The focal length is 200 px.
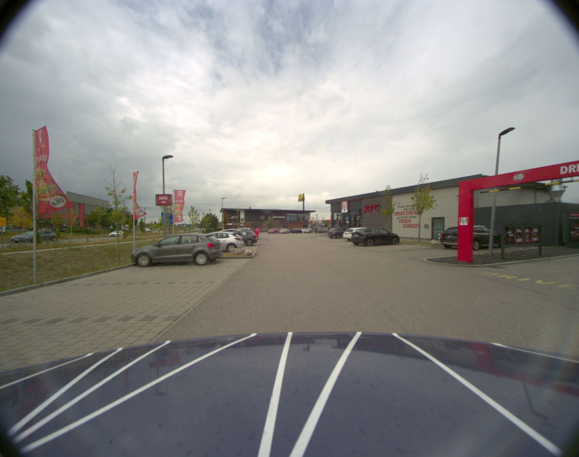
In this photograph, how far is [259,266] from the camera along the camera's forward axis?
9383mm

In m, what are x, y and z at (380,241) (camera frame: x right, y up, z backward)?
(7.23, -0.88, -16.45)

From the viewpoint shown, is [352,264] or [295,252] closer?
[352,264]

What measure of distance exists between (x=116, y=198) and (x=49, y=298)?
1126 cm

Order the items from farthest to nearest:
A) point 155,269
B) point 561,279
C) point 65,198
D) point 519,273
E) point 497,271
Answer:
point 65,198 > point 155,269 > point 497,271 > point 519,273 > point 561,279

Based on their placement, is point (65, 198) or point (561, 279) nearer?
point (561, 279)

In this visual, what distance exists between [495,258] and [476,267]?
324 centimetres

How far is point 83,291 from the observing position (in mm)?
5818

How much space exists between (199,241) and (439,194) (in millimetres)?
22408

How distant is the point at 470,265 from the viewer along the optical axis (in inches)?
310

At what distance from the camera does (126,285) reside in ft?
21.3

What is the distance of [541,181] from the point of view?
20.1 ft

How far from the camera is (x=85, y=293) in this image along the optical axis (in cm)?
571

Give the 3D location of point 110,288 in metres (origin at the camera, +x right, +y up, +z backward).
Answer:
(-5.41, -1.73, -6.12)

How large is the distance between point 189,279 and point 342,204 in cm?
3136

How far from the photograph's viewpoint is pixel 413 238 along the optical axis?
23.0m

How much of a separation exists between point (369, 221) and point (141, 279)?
27.9 meters

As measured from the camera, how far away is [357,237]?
16461 millimetres

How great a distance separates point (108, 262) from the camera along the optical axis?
51.6ft

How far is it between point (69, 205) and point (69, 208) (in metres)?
0.23

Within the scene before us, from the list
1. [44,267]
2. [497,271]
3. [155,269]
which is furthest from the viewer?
[44,267]

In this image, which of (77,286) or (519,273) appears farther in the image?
(519,273)

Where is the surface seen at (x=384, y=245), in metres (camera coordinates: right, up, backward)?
(7.89, -1.26, -17.18)
